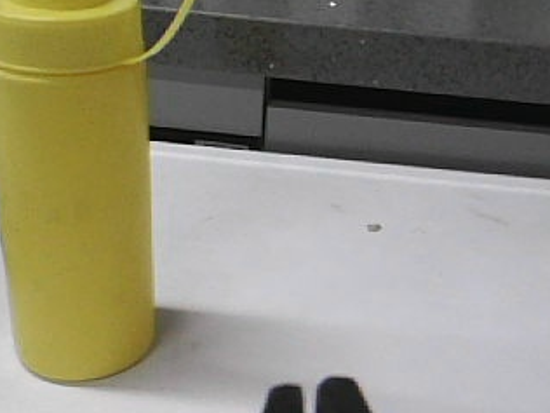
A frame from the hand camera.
depth check: the point at x=122, y=363 vs the point at x=425, y=81, which is farther the point at x=425, y=81
I'd like the distance from the camera to the point at x=430, y=161. [mm] 592 millimetres
From the camera's point of view, which is nearer: the point at x=319, y=356 or the point at x=479, y=194? the point at x=319, y=356
Does the point at x=366, y=342 appear deeper in the image than the point at x=489, y=178? Reply YES or NO. NO
Measure how far the point at x=489, y=178 and the point at x=430, y=161 are from each other. [mm] 43 millimetres
In the actual world, the point at x=122, y=363 is how far from the point at x=319, y=356 in mm? 90 millimetres
